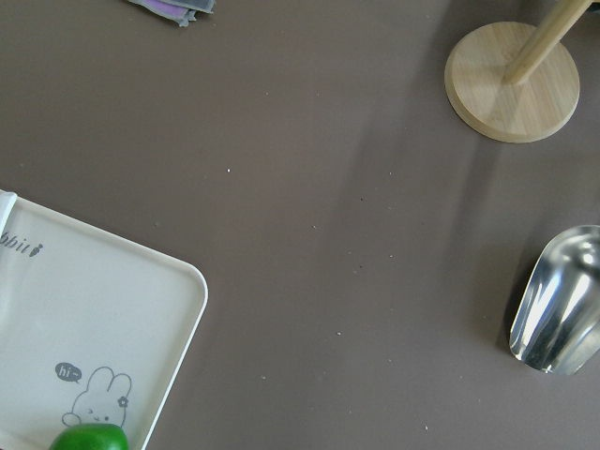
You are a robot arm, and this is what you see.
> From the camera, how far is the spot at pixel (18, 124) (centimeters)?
50.0 cm
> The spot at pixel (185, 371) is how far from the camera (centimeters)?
42.8 cm
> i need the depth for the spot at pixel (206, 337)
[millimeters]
436 mm
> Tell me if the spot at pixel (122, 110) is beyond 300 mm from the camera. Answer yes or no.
Yes
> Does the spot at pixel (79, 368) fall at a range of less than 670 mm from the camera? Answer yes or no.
Yes
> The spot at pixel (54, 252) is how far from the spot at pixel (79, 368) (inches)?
4.9 in
